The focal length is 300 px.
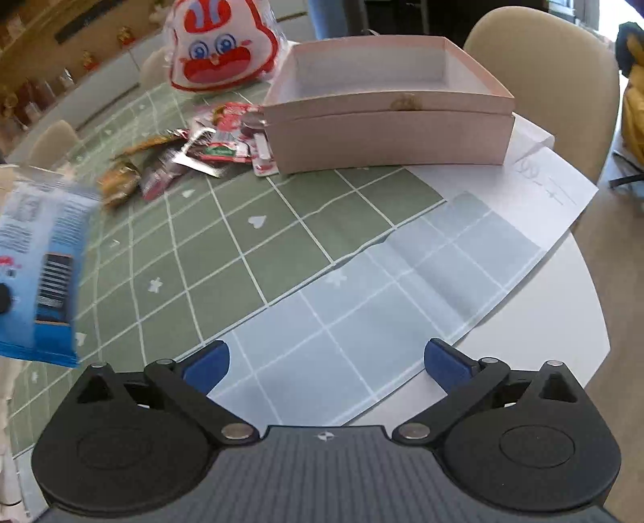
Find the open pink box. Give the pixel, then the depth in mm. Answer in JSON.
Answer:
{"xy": [387, 133], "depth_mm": 208}

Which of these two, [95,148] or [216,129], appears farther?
[95,148]

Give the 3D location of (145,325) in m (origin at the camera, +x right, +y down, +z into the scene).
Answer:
(-0.135, 0.041, 0.193)

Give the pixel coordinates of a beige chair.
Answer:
(556, 68)

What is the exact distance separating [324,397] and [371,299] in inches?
2.45

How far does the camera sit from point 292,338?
0.554ft

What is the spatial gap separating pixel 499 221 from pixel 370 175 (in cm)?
10.7

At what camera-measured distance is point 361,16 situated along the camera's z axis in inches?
77.10

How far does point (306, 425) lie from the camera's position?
14.0 cm

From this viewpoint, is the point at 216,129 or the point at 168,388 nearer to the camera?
the point at 168,388

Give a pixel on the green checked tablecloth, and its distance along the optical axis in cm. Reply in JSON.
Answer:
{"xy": [226, 241], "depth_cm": 22.1}

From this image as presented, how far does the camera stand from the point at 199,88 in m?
0.416

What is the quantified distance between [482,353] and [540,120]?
0.558 meters

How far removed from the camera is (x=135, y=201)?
0.954 feet

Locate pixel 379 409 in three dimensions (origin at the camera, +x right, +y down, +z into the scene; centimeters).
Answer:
(2.7, 7.0, 13.8)

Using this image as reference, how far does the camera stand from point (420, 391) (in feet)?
0.457

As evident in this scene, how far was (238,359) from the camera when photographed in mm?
167

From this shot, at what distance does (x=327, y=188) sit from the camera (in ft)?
0.758

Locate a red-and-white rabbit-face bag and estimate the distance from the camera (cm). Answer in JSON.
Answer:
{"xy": [221, 48], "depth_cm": 36.4}

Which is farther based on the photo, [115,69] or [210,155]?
[115,69]

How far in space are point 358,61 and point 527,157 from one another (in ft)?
0.768
